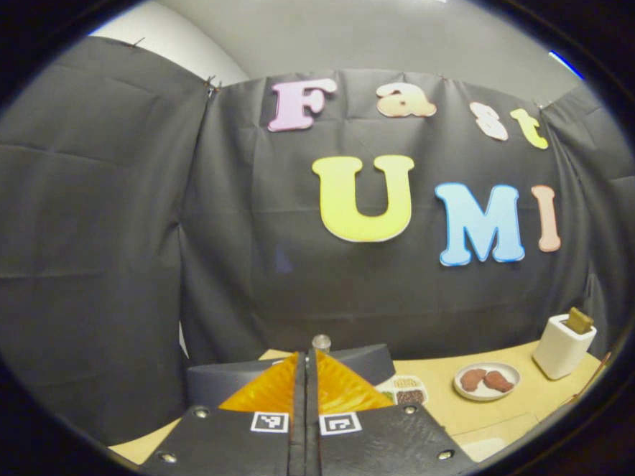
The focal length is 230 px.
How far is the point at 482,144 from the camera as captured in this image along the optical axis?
681mm

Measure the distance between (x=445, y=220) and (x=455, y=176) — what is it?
19.7cm

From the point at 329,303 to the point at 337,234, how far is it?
0.256 metres

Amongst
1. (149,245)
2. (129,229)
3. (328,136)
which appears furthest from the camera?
(328,136)

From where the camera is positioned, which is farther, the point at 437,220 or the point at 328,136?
the point at 328,136

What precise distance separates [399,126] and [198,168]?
0.822 m

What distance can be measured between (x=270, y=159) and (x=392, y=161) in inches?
17.28

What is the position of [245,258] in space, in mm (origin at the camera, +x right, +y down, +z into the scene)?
(-249, 82, 760)

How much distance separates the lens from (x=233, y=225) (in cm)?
76.4

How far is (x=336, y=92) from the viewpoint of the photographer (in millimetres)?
809

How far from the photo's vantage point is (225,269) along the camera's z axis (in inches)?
29.97

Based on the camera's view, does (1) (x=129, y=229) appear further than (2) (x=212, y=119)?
No

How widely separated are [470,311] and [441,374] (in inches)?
11.40

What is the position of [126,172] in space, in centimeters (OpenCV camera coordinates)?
(-65.0, -25.8, 55.0)

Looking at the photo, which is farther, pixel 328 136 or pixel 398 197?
pixel 328 136

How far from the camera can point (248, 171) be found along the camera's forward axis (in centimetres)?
79.8

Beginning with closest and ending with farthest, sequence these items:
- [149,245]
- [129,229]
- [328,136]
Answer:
[129,229], [149,245], [328,136]

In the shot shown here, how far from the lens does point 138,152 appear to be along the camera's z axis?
0.588 metres

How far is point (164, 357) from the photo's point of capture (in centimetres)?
59.6

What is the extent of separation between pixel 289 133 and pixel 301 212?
14.51 inches

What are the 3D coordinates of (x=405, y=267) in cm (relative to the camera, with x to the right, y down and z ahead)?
(28.5, 10.7, 69.7)

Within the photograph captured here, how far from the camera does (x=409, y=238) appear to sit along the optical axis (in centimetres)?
70.3

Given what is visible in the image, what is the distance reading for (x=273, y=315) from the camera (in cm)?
73.8
